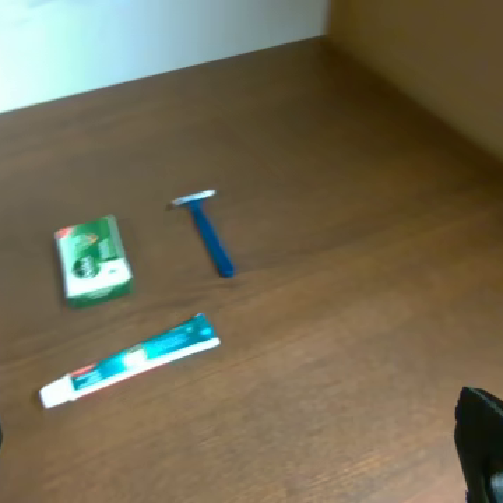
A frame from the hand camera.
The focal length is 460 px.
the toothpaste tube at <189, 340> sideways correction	Left: 2.4 cm
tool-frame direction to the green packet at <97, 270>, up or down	Down
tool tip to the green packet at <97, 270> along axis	29.9 cm
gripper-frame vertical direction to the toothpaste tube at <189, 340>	Down
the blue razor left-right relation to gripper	Left
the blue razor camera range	50.5 cm
